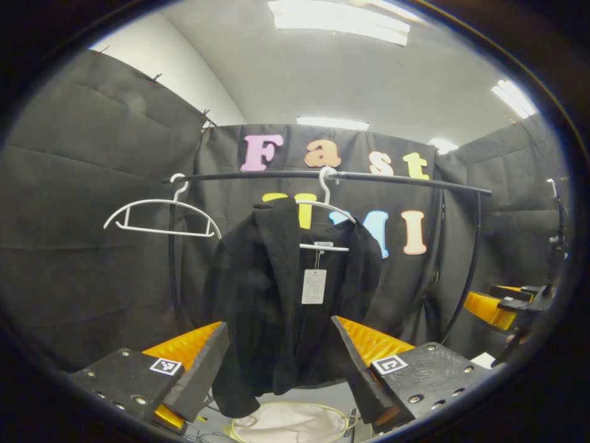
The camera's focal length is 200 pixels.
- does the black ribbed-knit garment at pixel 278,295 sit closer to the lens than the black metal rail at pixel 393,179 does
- yes
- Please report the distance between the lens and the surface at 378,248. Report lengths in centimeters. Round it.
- 49 cm
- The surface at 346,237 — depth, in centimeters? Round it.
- 52 cm
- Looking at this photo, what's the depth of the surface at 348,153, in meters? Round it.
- 1.31 m
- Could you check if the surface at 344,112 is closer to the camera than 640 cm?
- yes
